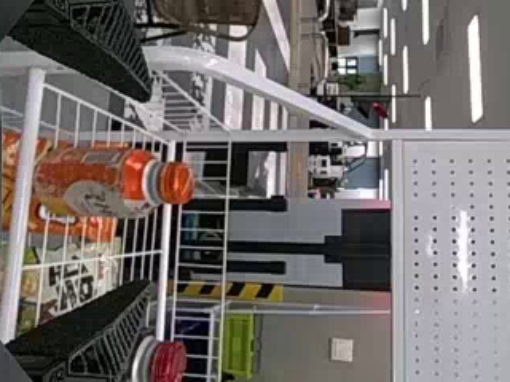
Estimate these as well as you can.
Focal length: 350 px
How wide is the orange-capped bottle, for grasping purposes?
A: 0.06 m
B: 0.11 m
A
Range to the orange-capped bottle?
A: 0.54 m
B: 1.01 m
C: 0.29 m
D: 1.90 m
C
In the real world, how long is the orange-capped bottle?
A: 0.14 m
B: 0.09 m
A
